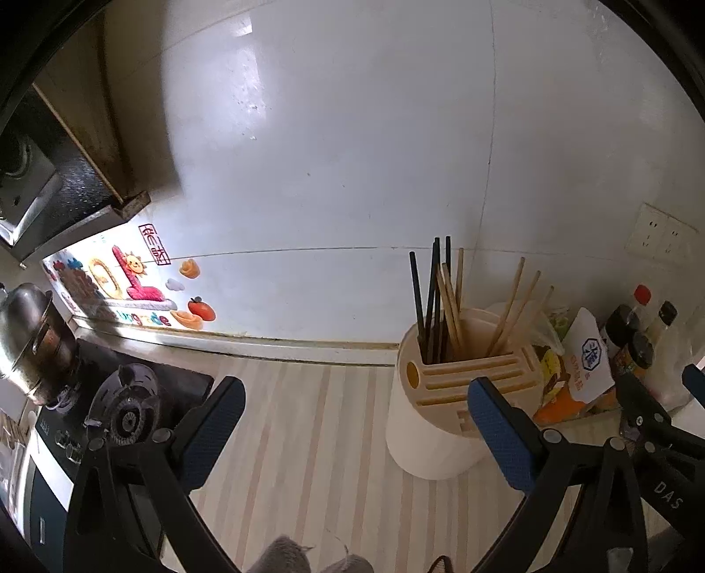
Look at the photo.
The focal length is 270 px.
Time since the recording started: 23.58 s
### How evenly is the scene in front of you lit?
The lighting is uneven, with a bright glare on the upper wall and darker areas toward the edges.

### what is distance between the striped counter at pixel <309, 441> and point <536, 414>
340 mm

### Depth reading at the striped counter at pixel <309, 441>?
350 mm

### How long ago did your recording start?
Your recording started 23.58 seconds ago.

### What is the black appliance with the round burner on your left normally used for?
It is a stove, normally used for cooking food.

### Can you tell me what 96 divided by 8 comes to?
It comes to 12

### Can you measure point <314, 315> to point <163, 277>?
268 mm

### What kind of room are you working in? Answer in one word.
Kitchen

